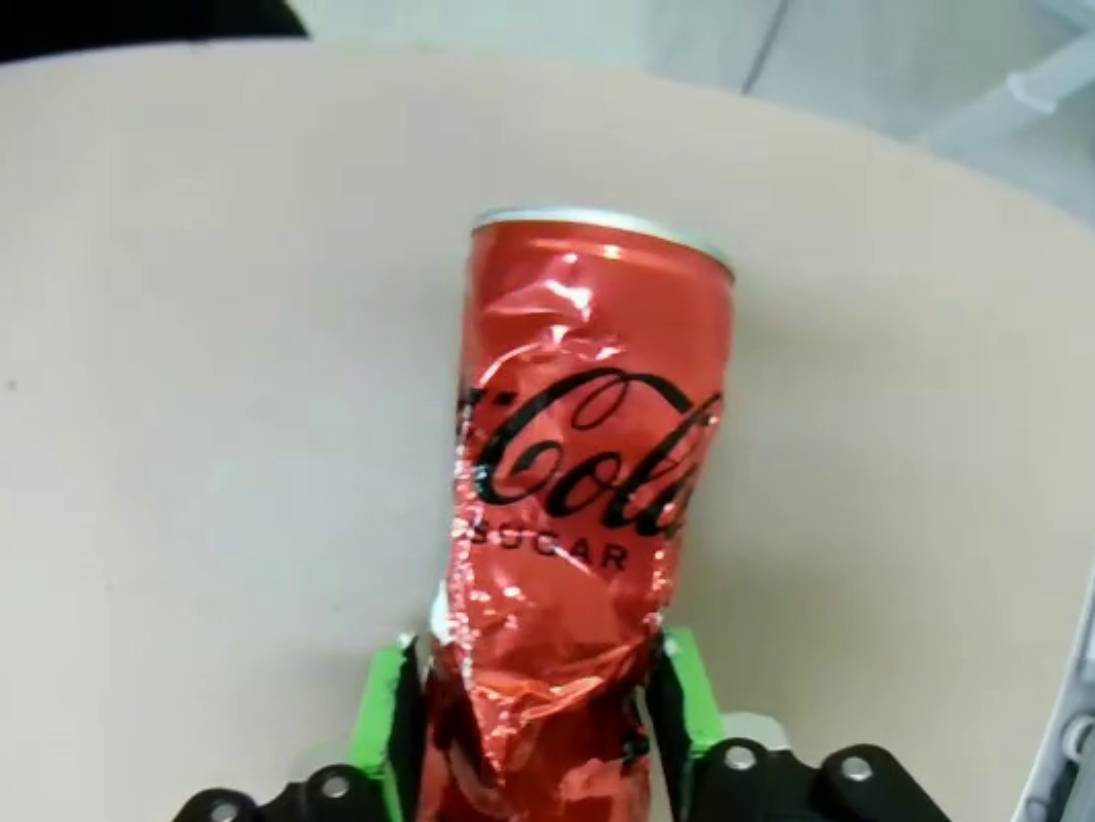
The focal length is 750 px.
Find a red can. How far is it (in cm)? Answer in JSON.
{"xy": [598, 313], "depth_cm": 11.3}
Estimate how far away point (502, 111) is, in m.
0.15
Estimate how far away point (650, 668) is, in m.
0.13
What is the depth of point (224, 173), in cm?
15.3
